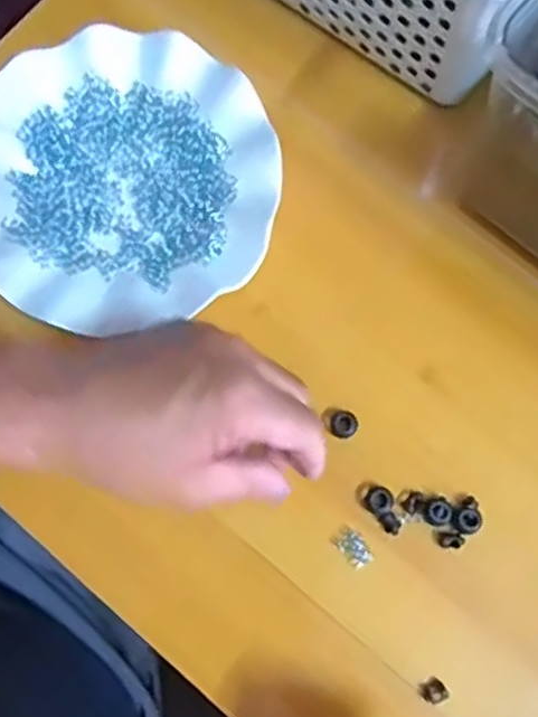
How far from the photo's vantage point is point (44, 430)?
285 millimetres

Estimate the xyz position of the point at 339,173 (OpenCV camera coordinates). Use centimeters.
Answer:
(4.7, -12.3, 47.7)

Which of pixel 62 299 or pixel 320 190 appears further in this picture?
pixel 320 190

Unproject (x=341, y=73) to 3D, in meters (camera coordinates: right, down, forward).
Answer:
(0.045, -0.179, 0.450)

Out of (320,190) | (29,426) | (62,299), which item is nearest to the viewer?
(29,426)

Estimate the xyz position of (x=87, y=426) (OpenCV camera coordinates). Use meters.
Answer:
(-0.075, 0.028, 0.284)

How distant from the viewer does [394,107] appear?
448mm

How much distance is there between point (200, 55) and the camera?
16.65 inches

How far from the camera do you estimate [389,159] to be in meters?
0.47

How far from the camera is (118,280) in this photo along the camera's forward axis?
0.41m

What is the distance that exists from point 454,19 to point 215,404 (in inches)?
9.28

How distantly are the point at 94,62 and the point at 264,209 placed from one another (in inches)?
5.58

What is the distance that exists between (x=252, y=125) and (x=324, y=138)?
2.79 inches

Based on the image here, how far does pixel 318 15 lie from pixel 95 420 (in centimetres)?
29.6

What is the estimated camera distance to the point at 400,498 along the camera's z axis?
383mm

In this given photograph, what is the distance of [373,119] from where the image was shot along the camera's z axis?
17.89 inches

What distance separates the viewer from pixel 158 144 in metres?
0.43

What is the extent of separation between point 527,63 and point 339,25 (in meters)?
0.12

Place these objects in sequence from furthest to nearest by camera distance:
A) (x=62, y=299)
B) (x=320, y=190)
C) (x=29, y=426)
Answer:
(x=320, y=190)
(x=62, y=299)
(x=29, y=426)

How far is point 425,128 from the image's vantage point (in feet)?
1.47

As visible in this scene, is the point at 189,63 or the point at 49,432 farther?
the point at 189,63

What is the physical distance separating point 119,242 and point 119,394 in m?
0.16

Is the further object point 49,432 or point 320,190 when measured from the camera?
point 320,190
